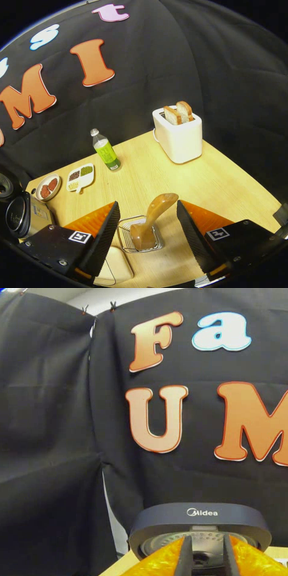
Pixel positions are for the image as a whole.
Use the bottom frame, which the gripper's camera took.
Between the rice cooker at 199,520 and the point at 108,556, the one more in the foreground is the rice cooker at 199,520.
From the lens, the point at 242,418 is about 0.591 m away.
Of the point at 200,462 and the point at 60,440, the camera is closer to the point at 200,462.
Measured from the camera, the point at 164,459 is 0.825 m away.
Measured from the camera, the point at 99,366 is 1.034 m away.
